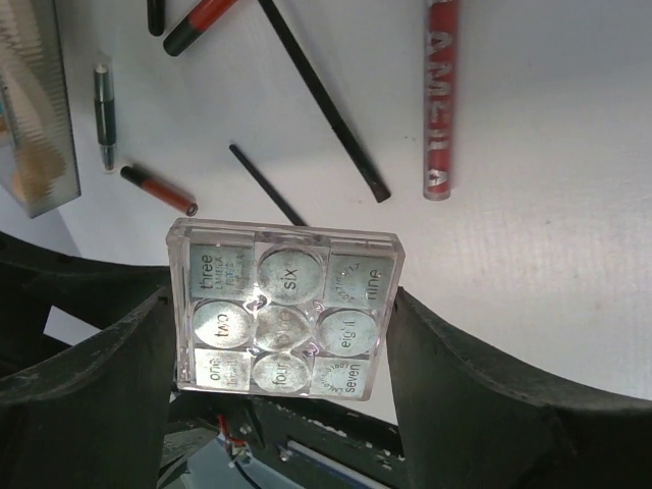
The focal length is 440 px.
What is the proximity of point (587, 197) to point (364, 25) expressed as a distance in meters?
0.123

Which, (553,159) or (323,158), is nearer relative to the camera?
(553,159)

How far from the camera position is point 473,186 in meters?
0.212

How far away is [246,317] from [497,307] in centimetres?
15.1

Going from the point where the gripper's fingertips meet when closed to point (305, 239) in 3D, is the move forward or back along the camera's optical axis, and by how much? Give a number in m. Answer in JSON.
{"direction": "back", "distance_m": 0.022}

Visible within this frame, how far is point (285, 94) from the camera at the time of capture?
25.6 cm

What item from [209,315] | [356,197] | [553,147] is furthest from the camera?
[356,197]

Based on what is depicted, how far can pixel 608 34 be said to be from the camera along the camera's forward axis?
0.157 meters

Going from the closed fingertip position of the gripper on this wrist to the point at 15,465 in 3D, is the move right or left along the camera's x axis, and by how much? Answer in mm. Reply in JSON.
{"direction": "left", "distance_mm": 25}

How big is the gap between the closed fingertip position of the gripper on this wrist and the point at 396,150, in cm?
11.4

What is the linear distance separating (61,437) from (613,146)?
19.4 cm

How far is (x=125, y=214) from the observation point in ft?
1.569

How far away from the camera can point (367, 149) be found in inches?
9.41

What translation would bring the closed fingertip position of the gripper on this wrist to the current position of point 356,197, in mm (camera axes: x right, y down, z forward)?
(31, -45, 111)

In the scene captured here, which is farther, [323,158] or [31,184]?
[31,184]

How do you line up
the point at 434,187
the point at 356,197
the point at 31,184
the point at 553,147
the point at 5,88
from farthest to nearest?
1. the point at 31,184
2. the point at 5,88
3. the point at 356,197
4. the point at 434,187
5. the point at 553,147

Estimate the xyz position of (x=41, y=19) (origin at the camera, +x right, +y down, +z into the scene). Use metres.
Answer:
(-0.205, -0.162, 0.297)

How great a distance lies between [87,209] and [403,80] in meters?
0.491

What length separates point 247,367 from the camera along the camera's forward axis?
0.143 metres

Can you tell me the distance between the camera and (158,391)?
0.106m

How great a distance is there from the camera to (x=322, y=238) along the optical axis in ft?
0.421

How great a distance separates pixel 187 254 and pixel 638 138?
0.162 meters

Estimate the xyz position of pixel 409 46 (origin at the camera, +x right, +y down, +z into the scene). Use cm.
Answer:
(3.7, -8.9, 20.0)

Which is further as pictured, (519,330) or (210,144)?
(210,144)

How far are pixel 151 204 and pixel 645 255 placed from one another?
0.392 m

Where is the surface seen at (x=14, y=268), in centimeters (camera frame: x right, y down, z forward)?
(-16.1, 1.2, 21.3)

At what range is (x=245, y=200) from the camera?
0.328m
